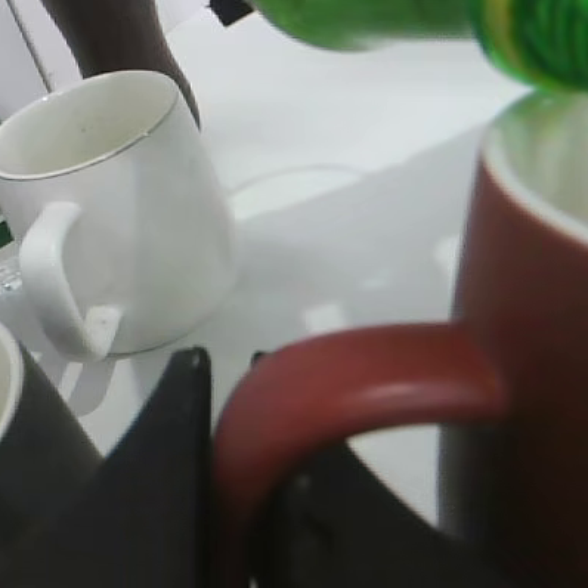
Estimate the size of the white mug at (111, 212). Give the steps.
Real size: about 11.8 cm
Edges: (63, 91), (164, 345)
Apparent size = sqrt((164 - 63)^2 + (345 - 91)^2) = 273 px
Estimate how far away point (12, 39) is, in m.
0.487
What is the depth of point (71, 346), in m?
0.248
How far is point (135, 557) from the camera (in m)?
0.065
